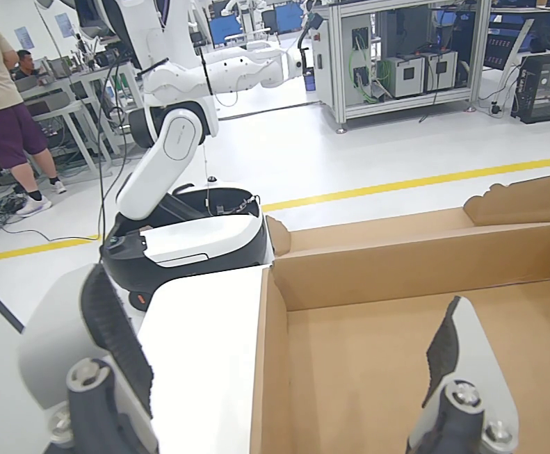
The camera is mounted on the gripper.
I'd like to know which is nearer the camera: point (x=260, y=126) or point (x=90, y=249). point (x=90, y=249)
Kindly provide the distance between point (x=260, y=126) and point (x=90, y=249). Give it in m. 2.04 meters
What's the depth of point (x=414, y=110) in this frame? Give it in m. 3.16 meters
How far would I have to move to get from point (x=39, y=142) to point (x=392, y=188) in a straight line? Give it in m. 2.74 meters
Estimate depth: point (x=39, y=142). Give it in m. 2.74 meters
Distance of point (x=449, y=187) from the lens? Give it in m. 1.97 meters
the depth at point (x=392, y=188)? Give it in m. 2.06 meters
